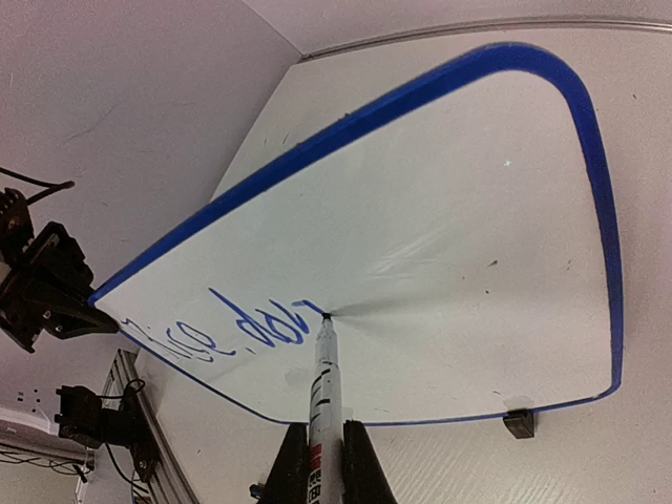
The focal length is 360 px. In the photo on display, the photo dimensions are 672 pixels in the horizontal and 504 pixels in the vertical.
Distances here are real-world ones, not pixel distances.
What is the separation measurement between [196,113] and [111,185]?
0.685 feet

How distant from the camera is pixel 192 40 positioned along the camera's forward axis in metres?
0.578

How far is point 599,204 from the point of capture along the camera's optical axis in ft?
0.254

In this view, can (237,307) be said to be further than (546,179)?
Yes

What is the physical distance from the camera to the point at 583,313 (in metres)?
0.111

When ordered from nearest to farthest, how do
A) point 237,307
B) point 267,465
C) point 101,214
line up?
point 237,307 → point 267,465 → point 101,214

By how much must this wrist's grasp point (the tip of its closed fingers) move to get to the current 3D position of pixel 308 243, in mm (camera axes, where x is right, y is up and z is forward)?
(-9, 55, 25)

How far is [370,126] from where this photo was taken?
81 mm

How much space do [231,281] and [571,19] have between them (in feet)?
1.468

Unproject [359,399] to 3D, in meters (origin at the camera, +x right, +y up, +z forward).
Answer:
(0.021, -0.097, 0.227)

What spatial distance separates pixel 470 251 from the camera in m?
0.104

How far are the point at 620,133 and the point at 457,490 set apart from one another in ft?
1.023

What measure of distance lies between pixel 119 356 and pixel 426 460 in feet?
2.226

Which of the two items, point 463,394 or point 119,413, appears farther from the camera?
point 119,413

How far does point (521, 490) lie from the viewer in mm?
185

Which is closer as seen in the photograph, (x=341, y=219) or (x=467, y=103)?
(x=467, y=103)

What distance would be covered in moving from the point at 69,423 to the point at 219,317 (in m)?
0.457

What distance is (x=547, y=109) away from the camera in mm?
65

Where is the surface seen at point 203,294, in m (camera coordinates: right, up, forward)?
(-0.059, -0.019, 0.163)

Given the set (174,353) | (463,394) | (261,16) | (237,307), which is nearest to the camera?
(237,307)

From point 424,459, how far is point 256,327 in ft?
0.579

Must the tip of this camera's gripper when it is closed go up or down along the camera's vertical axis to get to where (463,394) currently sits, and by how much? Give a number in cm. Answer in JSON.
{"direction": "down", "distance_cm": 3.0}

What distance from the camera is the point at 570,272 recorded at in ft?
0.323

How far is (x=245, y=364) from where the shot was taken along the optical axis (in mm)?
220

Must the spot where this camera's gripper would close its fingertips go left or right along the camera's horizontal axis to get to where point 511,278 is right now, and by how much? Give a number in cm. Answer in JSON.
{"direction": "right", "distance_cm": 5.8}

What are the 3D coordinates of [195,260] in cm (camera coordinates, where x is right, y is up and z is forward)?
(-5.4, -0.3, 14.3)

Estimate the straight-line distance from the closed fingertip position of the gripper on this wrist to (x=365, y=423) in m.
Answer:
0.198
